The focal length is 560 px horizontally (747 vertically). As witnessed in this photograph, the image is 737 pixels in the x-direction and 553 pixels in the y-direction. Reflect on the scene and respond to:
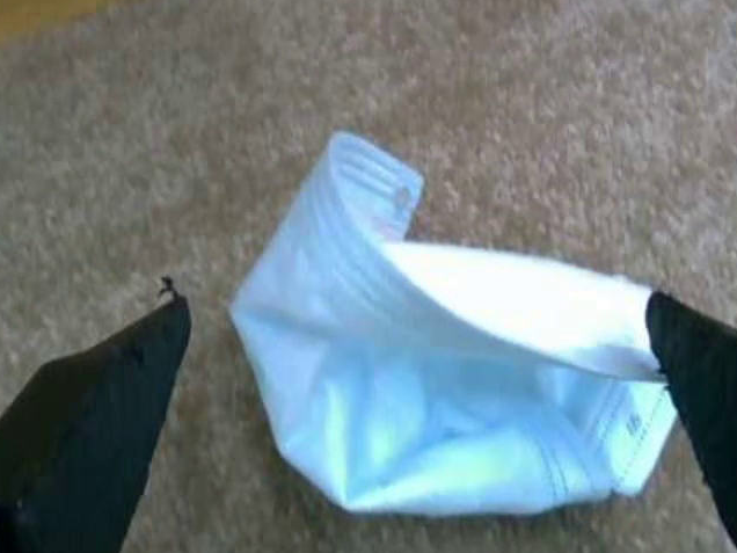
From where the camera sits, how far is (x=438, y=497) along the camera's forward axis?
0.124 metres

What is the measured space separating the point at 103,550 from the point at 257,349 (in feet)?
0.190

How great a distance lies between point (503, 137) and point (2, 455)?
0.179 meters

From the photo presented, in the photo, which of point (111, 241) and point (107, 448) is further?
point (111, 241)

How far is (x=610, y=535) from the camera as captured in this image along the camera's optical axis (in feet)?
0.442

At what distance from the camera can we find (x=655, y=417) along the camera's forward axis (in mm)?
129

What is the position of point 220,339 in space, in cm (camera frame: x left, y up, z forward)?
(4.7, -1.5, 17.8)

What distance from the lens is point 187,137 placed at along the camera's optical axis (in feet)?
0.748

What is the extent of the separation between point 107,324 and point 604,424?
0.503 feet

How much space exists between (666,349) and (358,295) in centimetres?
6.4

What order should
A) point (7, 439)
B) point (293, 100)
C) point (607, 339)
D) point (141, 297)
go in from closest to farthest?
1. point (7, 439)
2. point (607, 339)
3. point (141, 297)
4. point (293, 100)

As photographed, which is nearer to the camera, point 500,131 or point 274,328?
point 274,328

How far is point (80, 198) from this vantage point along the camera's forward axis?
216 mm

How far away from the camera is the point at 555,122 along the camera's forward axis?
0.212m

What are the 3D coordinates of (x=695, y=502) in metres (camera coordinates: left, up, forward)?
(-0.082, -0.042, 0.136)

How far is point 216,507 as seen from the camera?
0.151 meters

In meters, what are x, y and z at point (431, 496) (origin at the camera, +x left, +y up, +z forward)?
(-0.014, -0.037, 0.123)

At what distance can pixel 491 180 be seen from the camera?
0.202 m

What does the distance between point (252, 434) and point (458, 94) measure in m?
0.130

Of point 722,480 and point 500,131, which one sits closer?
point 722,480

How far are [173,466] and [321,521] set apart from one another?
46 millimetres

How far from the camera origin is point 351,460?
12.4 centimetres

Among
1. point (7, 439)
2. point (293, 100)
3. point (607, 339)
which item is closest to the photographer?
point (7, 439)
